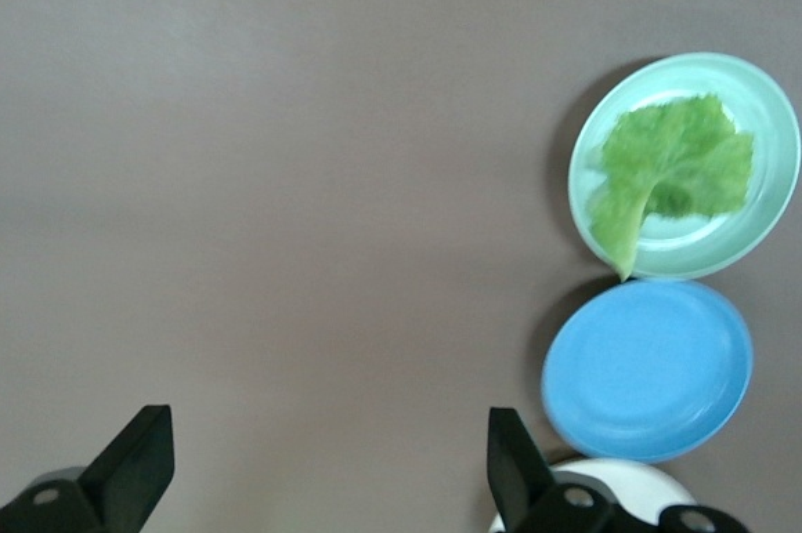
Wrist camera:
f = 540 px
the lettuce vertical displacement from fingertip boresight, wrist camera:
102 mm up
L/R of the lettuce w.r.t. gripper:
Right
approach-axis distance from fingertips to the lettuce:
311 mm
